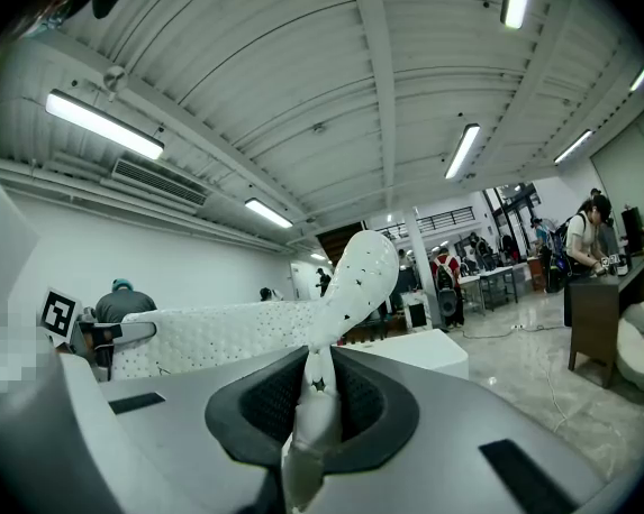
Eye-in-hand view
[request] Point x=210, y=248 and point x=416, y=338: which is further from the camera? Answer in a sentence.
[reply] Point x=210, y=248 is the more distant one.
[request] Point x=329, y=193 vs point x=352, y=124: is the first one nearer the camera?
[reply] Nope.
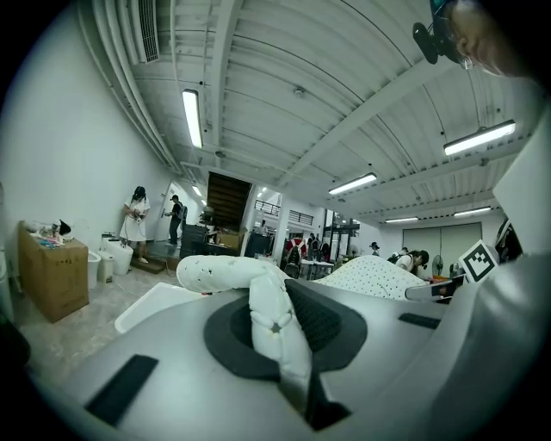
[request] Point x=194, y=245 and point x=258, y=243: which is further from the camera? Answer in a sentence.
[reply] Point x=258, y=243 is the more distant one.
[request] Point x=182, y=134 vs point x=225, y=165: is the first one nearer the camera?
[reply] Yep.
